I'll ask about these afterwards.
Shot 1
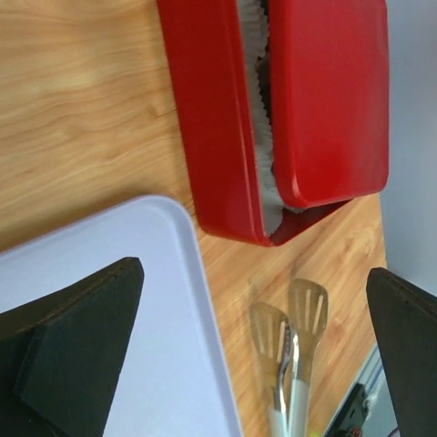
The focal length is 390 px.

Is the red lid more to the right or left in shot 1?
Right.
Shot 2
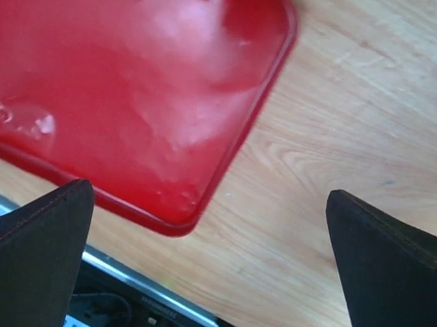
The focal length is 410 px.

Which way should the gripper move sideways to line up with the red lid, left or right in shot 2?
Left.
